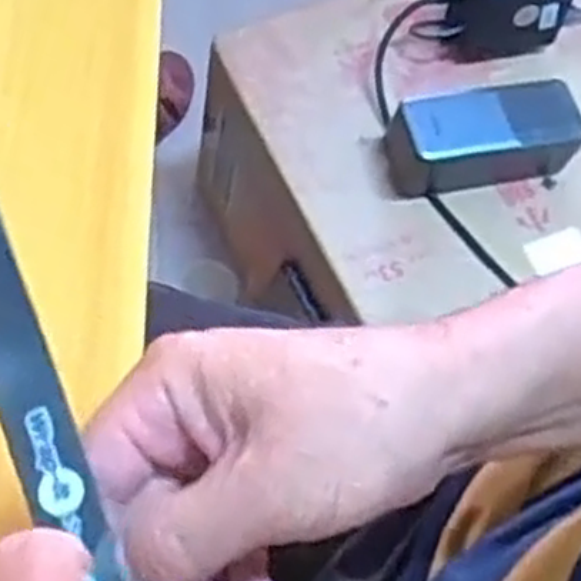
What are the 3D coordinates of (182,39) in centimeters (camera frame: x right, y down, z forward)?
(-11.9, -27.6, 112.5)

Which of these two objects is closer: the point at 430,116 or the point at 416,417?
the point at 416,417

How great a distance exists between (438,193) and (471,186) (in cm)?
2.6

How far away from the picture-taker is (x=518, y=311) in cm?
31.4

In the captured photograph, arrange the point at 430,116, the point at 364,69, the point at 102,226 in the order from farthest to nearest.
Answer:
1. the point at 364,69
2. the point at 430,116
3. the point at 102,226

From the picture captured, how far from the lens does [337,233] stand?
0.74 m

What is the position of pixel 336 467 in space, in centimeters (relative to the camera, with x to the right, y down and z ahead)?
(1.2, 4.7, 28.8)

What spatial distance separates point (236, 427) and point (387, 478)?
43mm

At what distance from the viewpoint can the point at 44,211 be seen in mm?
442

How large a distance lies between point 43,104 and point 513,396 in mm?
256

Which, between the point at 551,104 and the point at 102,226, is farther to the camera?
the point at 551,104

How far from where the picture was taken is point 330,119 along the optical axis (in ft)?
2.56

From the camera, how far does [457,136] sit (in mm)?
729

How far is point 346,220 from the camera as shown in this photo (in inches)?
28.99

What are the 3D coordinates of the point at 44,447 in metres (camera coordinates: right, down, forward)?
(-0.071, 0.045, 0.301)

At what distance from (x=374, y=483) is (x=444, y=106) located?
0.48 meters

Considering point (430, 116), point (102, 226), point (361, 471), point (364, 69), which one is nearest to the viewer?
point (361, 471)

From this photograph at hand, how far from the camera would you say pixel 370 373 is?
299 mm

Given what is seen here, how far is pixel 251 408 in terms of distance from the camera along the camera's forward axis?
29.9 cm

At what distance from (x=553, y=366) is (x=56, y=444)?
0.15 metres

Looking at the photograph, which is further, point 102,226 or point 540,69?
point 540,69

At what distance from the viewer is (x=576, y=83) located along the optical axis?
83.3 cm

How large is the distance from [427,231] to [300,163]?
102 millimetres
